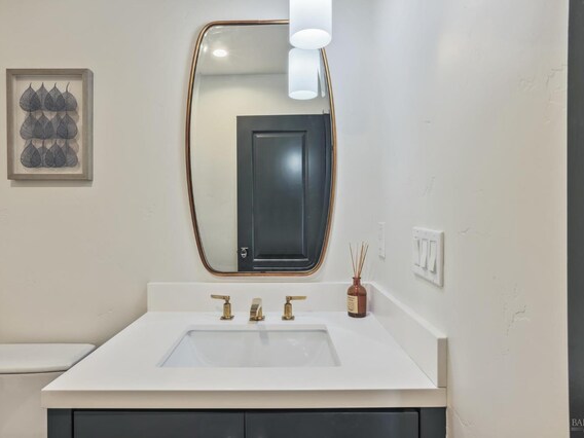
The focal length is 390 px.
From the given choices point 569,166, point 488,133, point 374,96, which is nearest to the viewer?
point 569,166

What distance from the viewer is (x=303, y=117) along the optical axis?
1382 millimetres

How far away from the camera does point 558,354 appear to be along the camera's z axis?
48 cm

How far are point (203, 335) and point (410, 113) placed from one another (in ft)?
2.88

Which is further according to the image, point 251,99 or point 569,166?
point 251,99

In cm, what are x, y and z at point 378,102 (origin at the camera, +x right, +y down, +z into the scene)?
(28, -38, 130)

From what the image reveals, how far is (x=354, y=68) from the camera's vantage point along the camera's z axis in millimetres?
1406

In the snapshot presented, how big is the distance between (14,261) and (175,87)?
83 centimetres

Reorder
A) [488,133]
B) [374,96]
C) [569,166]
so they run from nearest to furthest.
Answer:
[569,166] → [488,133] → [374,96]

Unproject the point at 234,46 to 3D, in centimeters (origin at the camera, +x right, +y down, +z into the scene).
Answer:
(-20, -61, 138)

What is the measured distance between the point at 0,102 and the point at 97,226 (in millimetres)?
552

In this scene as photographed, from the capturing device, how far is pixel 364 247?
1413 millimetres

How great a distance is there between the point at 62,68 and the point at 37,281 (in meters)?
0.75

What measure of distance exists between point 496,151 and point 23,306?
4.99 ft

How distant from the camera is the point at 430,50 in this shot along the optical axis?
34.7 inches

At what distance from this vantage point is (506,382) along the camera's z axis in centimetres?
59

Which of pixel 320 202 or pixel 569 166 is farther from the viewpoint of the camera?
pixel 320 202

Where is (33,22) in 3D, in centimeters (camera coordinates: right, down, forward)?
(-91, -69, 136)

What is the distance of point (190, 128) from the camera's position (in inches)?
54.3

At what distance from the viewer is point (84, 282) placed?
137cm

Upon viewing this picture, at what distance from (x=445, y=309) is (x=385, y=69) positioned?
775 millimetres

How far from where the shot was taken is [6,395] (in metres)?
1.12

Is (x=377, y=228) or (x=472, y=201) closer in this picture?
(x=472, y=201)
